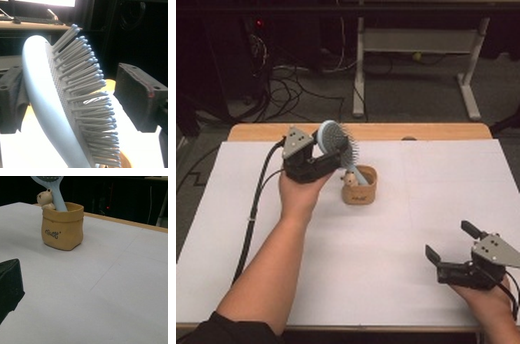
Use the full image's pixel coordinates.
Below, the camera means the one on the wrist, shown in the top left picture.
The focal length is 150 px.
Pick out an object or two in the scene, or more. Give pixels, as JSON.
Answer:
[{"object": "brush", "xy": [64, 105]}]

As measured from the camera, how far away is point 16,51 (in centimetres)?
159.7

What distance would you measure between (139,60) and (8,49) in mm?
1291

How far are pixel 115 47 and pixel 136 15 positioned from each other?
336 mm

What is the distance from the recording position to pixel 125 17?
1.418m

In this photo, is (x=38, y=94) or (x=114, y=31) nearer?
(x=38, y=94)

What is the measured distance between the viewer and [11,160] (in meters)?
0.237

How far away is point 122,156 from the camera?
0.653 ft

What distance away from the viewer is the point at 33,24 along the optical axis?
3.957ft

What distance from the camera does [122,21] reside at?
1.452 metres

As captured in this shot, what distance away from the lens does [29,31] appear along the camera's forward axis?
982 millimetres

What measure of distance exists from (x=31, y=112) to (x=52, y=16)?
1491 millimetres

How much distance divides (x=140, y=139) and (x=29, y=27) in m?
1.022

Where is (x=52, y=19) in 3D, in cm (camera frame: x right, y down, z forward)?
(-30.5, -62.2, 144.8)

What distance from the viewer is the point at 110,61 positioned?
158.4 cm

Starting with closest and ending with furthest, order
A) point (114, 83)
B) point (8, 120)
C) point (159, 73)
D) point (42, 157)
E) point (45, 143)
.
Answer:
point (8, 120) < point (42, 157) < point (45, 143) < point (114, 83) < point (159, 73)

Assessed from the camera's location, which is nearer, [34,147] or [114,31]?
[34,147]

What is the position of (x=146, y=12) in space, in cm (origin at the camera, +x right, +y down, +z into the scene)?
(48.4, -56.9, 126.4)
